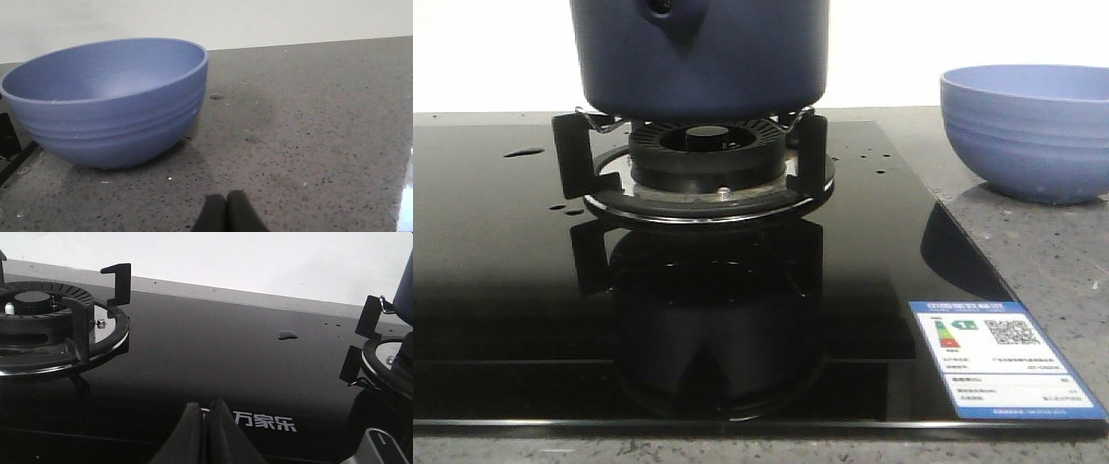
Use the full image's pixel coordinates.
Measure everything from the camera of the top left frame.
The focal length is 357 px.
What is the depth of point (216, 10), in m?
0.54
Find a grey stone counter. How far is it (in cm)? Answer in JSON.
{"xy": [319, 137], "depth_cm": 29.5}
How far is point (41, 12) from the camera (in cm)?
54.4
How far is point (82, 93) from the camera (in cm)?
31.5
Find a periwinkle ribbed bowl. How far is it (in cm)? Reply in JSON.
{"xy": [108, 100], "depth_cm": 20.4}
